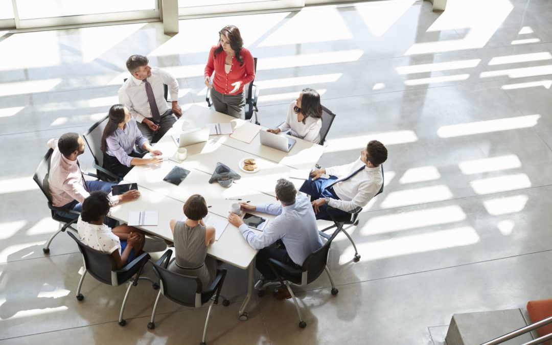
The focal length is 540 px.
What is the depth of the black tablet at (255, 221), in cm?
467.2
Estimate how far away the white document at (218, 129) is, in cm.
556.2
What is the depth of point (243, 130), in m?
5.570
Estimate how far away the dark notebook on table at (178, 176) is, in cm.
501.2
